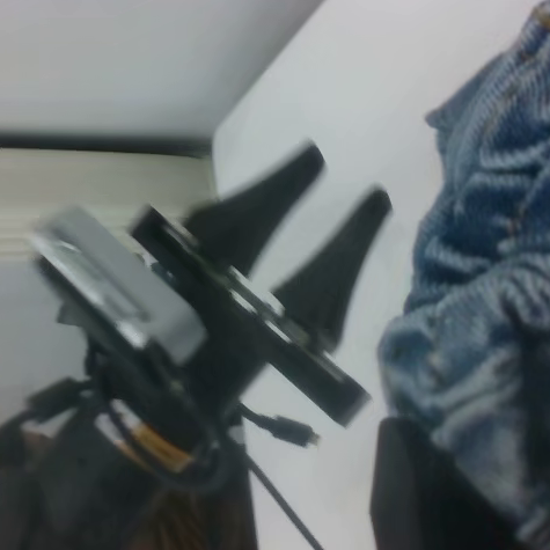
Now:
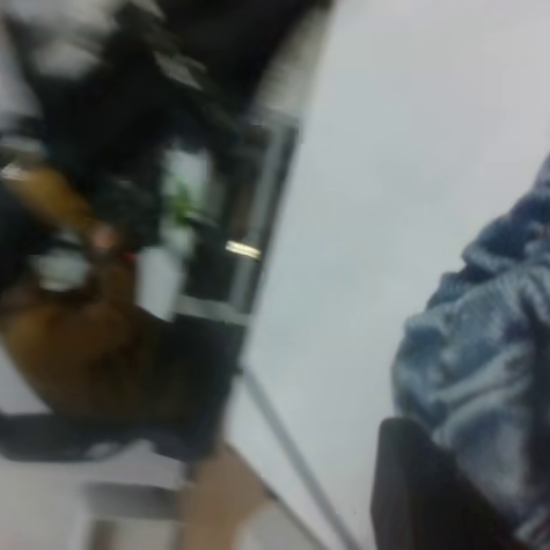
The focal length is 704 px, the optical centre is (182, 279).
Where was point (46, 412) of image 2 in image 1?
out of view
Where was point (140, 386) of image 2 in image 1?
[196, 531]
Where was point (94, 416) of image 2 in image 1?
out of view
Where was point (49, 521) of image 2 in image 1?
out of view
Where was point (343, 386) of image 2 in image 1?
[324, 494]
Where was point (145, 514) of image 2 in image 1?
out of view
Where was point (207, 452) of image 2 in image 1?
out of view
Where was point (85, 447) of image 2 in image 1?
out of view
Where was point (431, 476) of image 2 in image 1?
on the gripper
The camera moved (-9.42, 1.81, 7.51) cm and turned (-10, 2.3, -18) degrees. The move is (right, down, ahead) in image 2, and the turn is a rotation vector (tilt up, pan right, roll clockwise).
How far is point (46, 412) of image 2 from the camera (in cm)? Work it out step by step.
Match in image 1: out of view, so can't triangulate
Depth by eye ≈ 217.9 cm
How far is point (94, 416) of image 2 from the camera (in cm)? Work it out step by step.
Match in image 1: out of view, so can't triangulate
Depth by eye ≈ 210.9 cm
